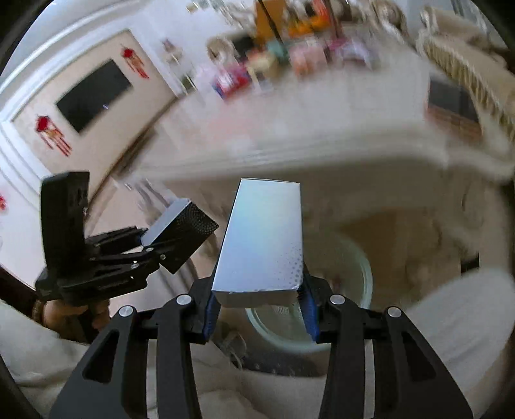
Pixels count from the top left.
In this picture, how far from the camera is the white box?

In camera coordinates, the white box has a depth of 3.6 in.

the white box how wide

The estimated width of the white box is 1.6 in.

